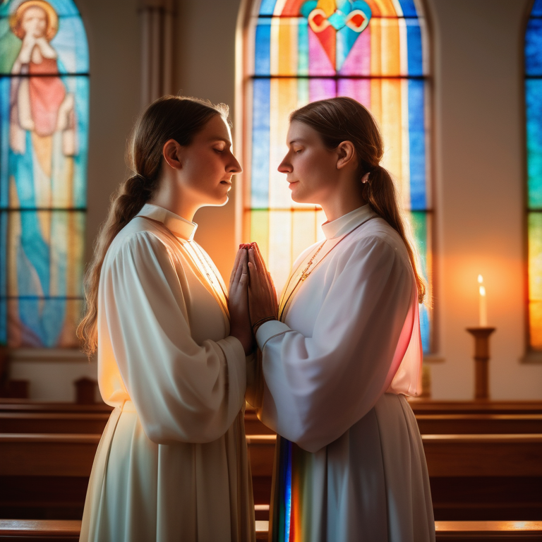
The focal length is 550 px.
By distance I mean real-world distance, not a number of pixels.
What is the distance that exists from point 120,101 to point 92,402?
3.33m

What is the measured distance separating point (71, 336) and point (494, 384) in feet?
15.8

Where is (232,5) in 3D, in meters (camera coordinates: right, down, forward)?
(-0.44, -3.02, 6.23)

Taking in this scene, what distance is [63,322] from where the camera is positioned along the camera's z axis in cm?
642

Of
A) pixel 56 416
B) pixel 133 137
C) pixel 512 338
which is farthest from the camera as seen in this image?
pixel 512 338

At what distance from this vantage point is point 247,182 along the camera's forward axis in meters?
6.53

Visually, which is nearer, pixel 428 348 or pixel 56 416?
pixel 56 416

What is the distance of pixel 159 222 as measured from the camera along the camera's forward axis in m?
1.89

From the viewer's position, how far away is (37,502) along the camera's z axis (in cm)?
299

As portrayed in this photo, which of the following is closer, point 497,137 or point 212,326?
point 212,326

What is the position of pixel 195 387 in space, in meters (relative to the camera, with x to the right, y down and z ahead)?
(-0.21, 0.33, 1.55)

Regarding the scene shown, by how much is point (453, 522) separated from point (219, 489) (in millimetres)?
842

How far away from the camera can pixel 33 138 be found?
256 inches

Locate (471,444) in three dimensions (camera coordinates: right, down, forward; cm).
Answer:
(93, 80, 253)

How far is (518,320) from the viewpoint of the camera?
615 cm

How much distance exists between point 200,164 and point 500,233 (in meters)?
5.11

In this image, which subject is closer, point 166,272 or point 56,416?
point 166,272

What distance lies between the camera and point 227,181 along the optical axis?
2.04m

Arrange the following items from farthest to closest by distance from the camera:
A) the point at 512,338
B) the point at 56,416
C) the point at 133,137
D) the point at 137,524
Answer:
the point at 512,338 → the point at 56,416 → the point at 133,137 → the point at 137,524

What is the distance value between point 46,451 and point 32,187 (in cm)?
474

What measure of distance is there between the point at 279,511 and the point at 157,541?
0.43 m

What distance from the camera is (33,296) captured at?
254 inches

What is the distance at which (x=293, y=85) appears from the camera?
6625 millimetres
